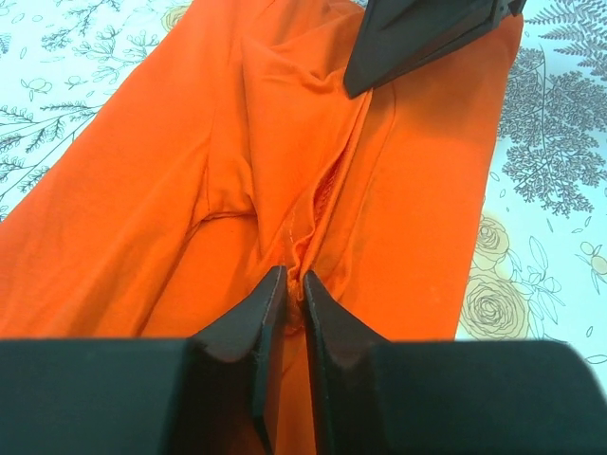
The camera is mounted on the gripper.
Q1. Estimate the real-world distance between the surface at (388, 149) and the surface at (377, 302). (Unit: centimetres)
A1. The distance is about 8.7 cm.

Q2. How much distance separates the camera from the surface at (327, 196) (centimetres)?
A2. It's roughly 18.4 cm from the lens.

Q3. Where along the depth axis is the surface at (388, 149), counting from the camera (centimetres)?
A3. 20.9 cm or so.

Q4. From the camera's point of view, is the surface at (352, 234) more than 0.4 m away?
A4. No.

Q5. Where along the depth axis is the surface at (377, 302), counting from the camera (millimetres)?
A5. Looks like 177 mm.

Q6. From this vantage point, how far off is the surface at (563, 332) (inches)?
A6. It's roughly 7.4 in from the lens.

